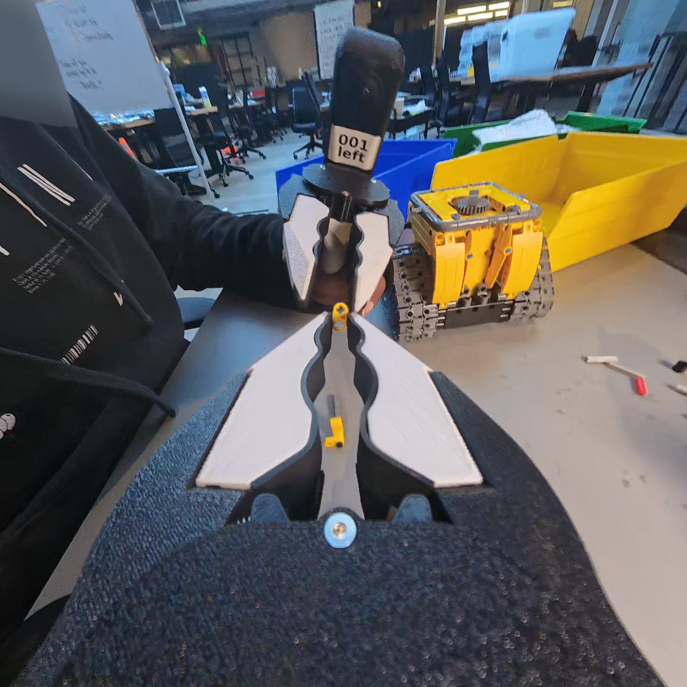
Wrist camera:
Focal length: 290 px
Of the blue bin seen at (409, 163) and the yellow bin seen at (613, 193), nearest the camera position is the yellow bin.
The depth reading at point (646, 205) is 35cm.
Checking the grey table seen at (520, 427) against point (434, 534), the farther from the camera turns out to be the grey table seen at (520, 427).
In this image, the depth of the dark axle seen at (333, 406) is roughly 25cm.
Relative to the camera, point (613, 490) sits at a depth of 18cm.
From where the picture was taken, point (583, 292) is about 33cm away.
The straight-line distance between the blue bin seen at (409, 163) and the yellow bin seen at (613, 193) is 26cm.
